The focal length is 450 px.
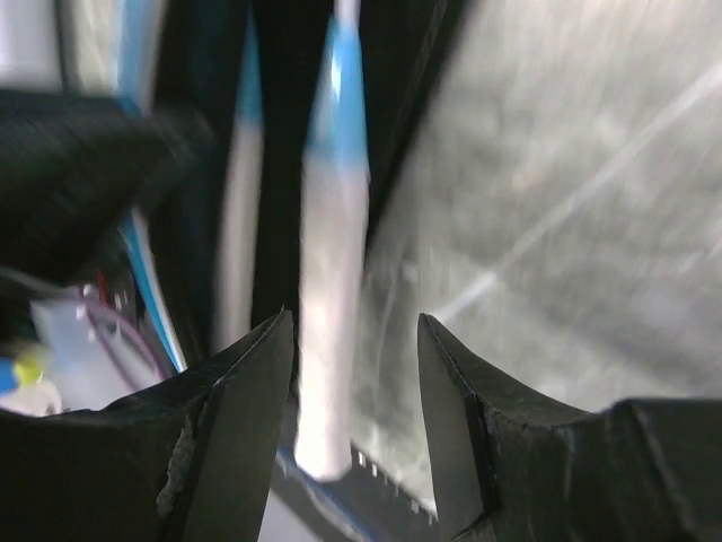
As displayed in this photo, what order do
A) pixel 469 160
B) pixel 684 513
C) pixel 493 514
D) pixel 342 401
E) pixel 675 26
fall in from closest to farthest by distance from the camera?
pixel 684 513 < pixel 493 514 < pixel 675 26 < pixel 469 160 < pixel 342 401

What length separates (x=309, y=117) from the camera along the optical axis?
0.203 m

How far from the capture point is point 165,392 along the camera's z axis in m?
0.082

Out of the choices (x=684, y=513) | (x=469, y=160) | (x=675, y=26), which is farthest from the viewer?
(x=469, y=160)

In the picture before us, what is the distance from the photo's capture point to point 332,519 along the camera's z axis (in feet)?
1.037

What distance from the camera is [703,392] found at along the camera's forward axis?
14.7 centimetres

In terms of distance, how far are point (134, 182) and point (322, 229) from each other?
7.0 centimetres

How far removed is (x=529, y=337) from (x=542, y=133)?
0.262ft

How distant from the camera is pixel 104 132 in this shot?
0.458ft

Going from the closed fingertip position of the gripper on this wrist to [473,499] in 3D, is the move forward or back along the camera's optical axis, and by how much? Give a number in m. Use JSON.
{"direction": "back", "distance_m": 0.082}

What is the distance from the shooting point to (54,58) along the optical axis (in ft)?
1.209

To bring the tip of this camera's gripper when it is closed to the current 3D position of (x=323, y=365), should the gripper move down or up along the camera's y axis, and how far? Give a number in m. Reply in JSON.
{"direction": "down", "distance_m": 0.025}

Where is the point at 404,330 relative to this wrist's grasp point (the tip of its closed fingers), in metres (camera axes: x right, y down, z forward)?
(0.023, 0.012, 0.073)

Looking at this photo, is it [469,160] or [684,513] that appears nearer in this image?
[684,513]

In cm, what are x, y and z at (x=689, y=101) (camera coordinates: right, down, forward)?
(9.2, -4.8, 12.6)

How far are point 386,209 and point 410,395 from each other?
10.0cm

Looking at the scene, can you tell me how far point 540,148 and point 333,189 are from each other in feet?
0.248

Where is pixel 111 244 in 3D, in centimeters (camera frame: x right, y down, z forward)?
(-9.5, -0.9, 16.2)

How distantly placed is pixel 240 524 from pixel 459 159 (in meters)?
0.142

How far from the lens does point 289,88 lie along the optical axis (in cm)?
20.2

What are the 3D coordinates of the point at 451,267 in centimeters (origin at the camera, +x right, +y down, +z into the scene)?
(3.6, -0.1, 19.3)

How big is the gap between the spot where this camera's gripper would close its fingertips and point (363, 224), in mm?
45

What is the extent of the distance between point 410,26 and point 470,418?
0.500 ft

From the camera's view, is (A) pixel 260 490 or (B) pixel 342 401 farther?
(B) pixel 342 401

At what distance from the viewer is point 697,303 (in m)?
0.140

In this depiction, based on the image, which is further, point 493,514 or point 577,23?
point 577,23

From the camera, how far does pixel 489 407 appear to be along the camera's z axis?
7.3cm
